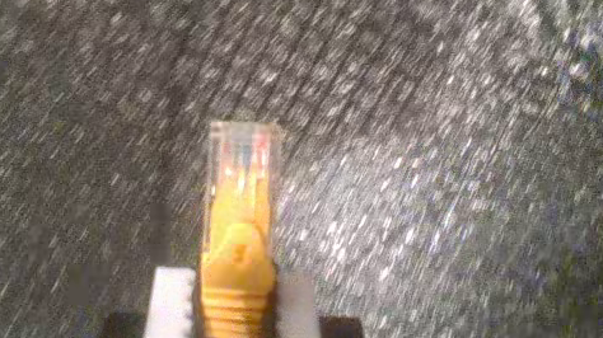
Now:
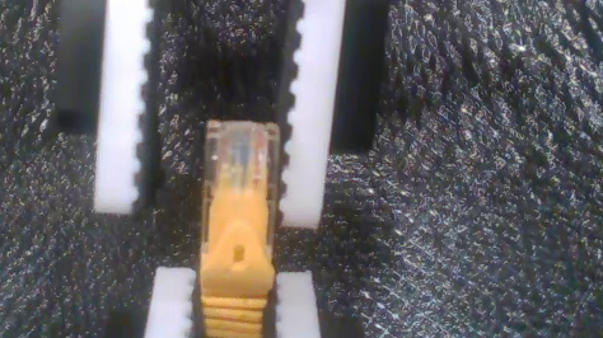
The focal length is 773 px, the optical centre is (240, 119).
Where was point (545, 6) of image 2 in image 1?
out of view
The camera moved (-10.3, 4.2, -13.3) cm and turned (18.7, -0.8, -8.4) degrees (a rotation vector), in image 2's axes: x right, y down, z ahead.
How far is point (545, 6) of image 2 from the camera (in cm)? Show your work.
Same point in image 1: out of view, so can't triangulate
Estimated depth ≈ 40.5 cm
